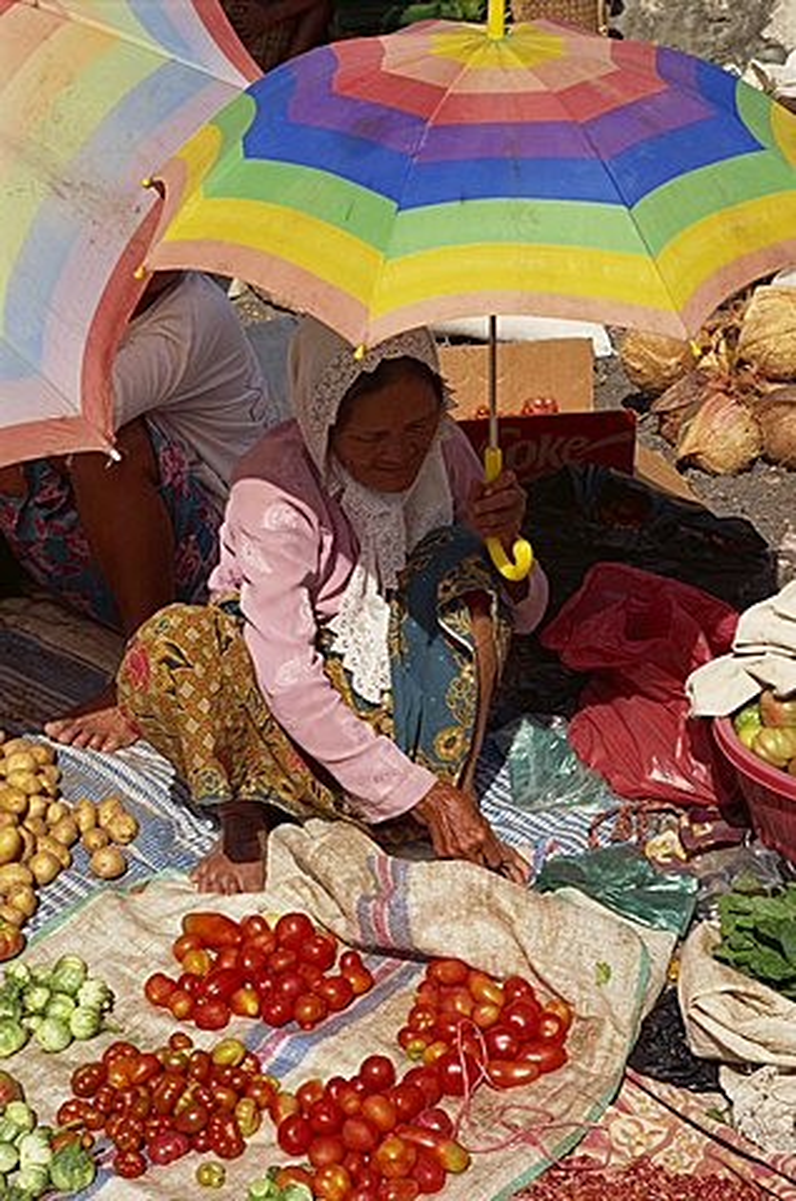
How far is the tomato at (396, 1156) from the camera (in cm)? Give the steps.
Edge pixels: (393, 1133), (393, 1178)
Physical size ≈ 7.0 cm
Size in the image = 1178 - 1133 = 45 px
Focal length ≈ 1800 px
Distance = focal length × physical size / size in the image = 1800 × 7.0 / 45 = 280.0 cm
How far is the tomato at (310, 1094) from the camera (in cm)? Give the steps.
Edge pixels: (309, 1079), (309, 1113)
Physical size ≈ 5.5 cm
Size in the image = 1113 - 1079 = 34 px
Distance = focal length × physical size / size in the image = 1800 × 5.5 / 34 = 291.2 cm
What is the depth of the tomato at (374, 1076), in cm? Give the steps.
Edge pixels: (376, 1054), (376, 1093)
Physical size ≈ 6.2 cm
Size in the image = 1093 - 1054 = 39 px
Distance = focal length × physical size / size in the image = 1800 × 6.2 / 39 = 286.2 cm
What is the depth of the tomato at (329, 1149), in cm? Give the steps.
Edge pixels: (308, 1151), (345, 1151)
Physical size ≈ 5.8 cm
Size in the image = 345 - 308 = 37 px
Distance = focal length × physical size / size in the image = 1800 × 5.8 / 37 = 282.2 cm
